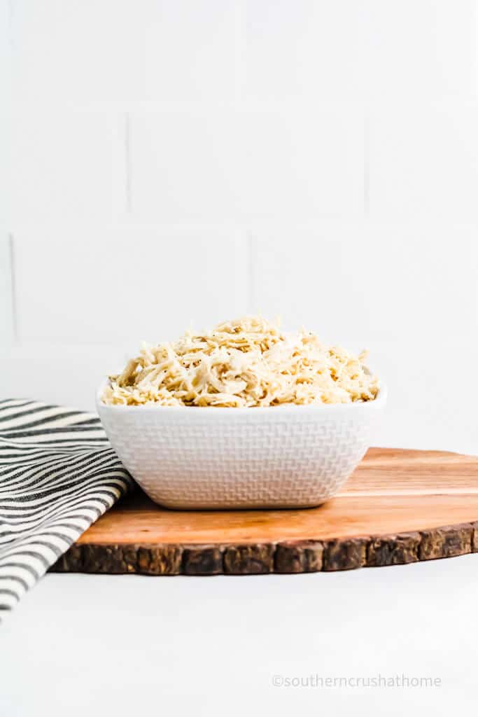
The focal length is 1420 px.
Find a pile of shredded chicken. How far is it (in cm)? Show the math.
Position in the image: (242, 370)
Endpoints: (109, 379), (364, 367)
Size in pixels = sqrt((364 - 109)**2 + (379 - 367)**2) = 255 px
Real size ~ 14.9 cm
Distance = focal length * real size / size in pixels = 1420 * 14.9 / 255 = 83.0 cm
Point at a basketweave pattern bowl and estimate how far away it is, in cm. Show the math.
Position in the image: (241, 451)
Endpoints: (116, 451), (367, 447)
Size in pixels = sqrt((367 - 116)**2 + (451 - 447)**2) = 251 px
Real size ~ 14.2 cm
Distance = focal length * real size / size in pixels = 1420 * 14.2 / 251 = 80.3 cm
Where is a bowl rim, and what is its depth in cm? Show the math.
Position in the image: (242, 409)
Endpoints: (96, 407), (384, 405)
Size in pixels = sqrt((384 - 96)**2 + (407 - 405)**2) = 288 px
Real size ~ 16.1 cm
Distance = focal length * real size / size in pixels = 1420 * 16.1 / 288 = 79.4 cm
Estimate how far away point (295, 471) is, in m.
0.809
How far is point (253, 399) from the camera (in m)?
0.805
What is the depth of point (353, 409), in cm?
80.0
